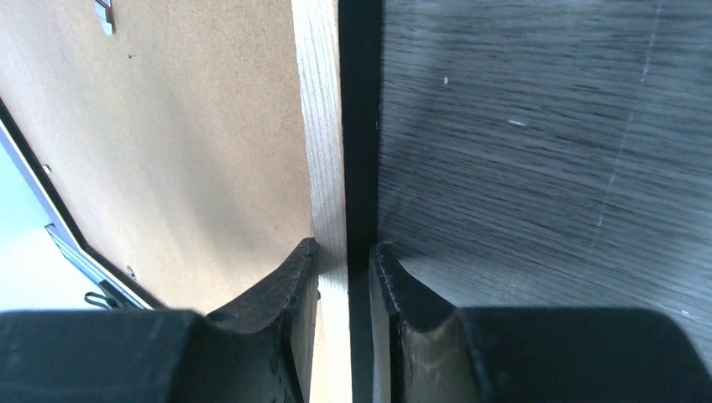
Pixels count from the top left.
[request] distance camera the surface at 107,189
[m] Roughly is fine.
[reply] roughly 0.29 m
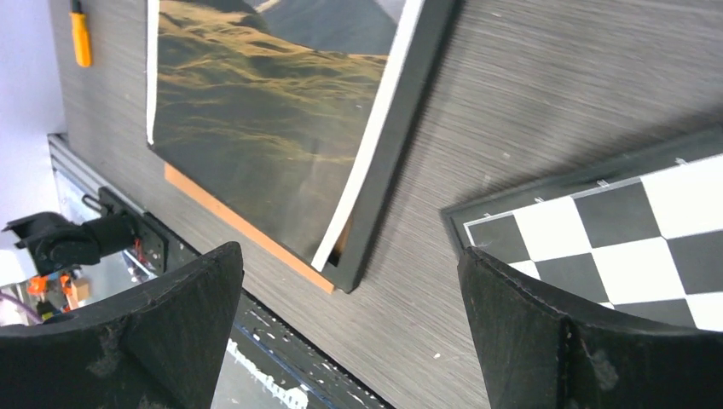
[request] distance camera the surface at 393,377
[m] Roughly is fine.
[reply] roughly 0.38 m
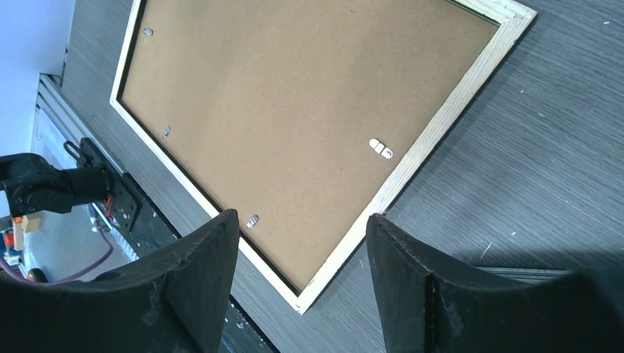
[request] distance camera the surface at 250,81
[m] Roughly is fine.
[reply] roughly 0.35 m
